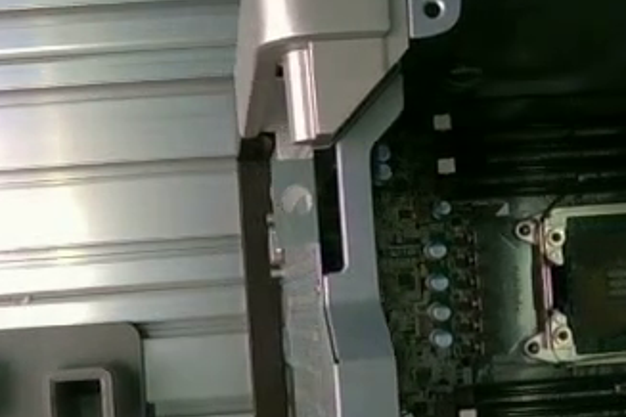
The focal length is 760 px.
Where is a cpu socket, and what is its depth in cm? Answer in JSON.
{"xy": [621, 284], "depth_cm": 35.8}
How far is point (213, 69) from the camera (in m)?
0.373
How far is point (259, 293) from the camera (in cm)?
35.5
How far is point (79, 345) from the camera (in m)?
0.368
